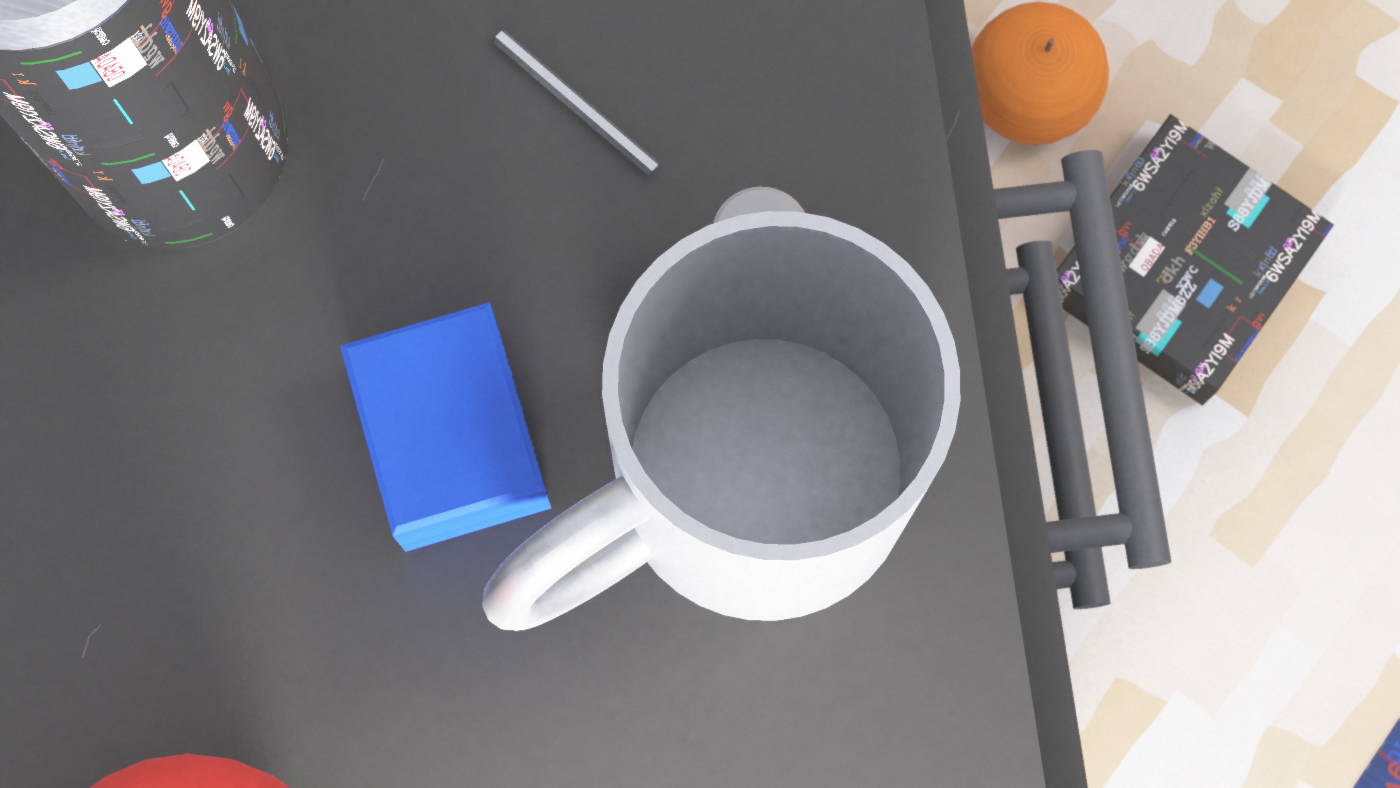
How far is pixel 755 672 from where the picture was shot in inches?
19.78

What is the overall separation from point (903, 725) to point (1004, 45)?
0.487m

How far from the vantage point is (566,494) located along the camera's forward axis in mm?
511

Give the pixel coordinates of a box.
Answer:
[1200,256]

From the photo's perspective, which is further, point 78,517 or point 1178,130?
point 1178,130

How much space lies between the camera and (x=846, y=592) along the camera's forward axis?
49.6 centimetres

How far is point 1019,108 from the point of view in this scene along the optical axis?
92.7cm

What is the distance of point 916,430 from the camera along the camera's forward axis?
47.3 centimetres

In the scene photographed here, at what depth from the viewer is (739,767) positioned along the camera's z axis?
0.498 meters

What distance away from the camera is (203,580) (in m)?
0.506

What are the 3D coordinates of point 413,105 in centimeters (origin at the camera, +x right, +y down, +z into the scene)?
(-6.9, -6.9, 53.2)

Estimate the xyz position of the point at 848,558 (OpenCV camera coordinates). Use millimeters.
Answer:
(29, 32, 430)

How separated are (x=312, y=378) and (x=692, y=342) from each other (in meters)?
0.091

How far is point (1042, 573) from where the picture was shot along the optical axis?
52.1 cm

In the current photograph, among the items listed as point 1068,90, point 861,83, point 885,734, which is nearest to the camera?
point 885,734

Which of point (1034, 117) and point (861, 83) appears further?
point (1034, 117)

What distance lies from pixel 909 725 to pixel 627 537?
0.258 feet

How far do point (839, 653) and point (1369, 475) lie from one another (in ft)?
1.654
